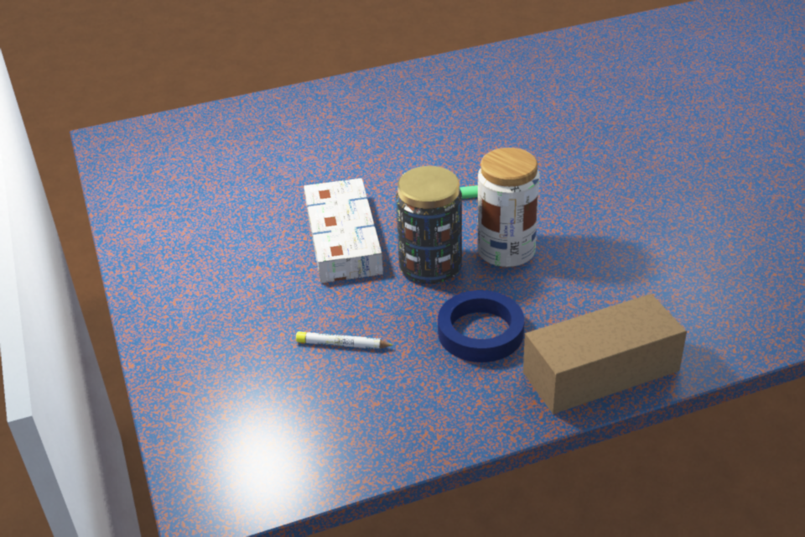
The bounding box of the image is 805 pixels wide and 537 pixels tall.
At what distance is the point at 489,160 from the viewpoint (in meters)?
1.338

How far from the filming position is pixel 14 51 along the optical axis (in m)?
3.583

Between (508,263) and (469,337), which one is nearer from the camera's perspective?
(469,337)

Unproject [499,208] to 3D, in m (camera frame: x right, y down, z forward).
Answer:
(0.125, -0.077, 1.335)

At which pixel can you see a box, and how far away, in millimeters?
(603,352), 1173 millimeters

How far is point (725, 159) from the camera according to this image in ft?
5.192

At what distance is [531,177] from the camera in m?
1.318

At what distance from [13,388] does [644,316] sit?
2.301 ft

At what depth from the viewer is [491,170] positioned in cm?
132.0

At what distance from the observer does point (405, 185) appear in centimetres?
131.8

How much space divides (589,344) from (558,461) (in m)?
0.957

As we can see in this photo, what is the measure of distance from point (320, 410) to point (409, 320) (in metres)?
0.185

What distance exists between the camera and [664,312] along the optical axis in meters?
1.222

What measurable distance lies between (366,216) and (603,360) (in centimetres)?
42.6

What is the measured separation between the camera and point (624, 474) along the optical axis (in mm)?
2055

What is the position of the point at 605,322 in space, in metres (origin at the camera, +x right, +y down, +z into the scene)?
(0.237, 0.063, 1.212)

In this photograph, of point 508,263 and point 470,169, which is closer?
point 508,263

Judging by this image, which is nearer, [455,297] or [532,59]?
[455,297]
